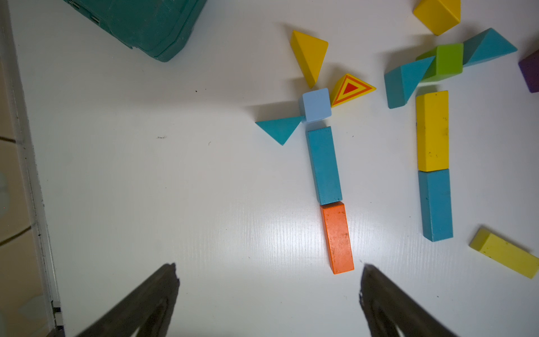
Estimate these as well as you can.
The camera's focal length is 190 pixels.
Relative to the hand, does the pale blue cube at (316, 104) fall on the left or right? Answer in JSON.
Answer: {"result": "right"}
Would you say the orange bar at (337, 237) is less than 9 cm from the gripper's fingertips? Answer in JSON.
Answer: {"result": false}
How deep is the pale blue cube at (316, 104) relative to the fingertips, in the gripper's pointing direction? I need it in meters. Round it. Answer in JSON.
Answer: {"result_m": 0.16}
